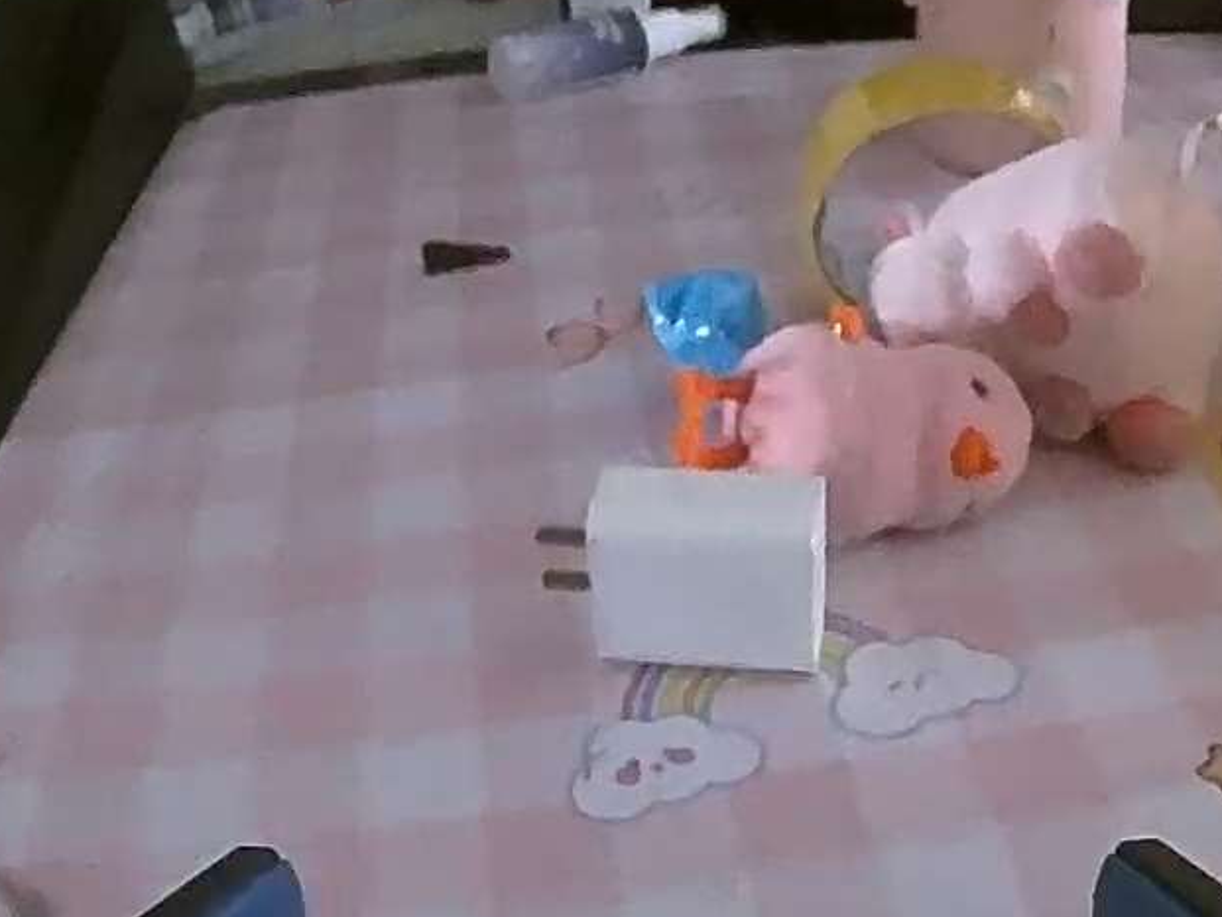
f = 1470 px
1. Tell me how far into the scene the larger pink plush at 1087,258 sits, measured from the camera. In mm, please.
358 mm.
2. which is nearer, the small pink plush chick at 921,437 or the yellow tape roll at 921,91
The small pink plush chick.
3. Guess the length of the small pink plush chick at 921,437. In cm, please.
7.3 cm.
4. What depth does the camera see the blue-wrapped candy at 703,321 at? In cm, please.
40.6 cm.
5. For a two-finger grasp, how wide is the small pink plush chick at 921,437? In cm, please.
4.8 cm.
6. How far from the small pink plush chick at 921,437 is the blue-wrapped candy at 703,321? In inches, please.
3.1 in.
